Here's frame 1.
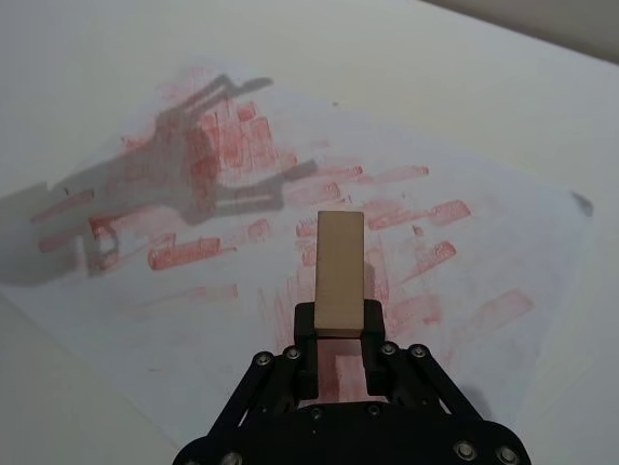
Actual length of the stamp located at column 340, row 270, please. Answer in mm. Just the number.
49
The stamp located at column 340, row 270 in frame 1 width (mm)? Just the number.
19
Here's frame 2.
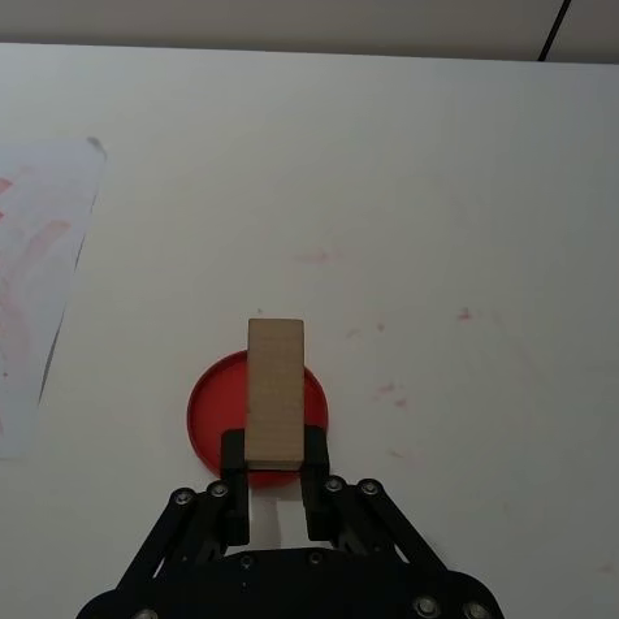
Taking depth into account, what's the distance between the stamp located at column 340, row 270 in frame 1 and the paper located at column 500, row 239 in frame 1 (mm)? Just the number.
100
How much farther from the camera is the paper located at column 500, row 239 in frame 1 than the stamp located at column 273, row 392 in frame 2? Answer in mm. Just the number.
55
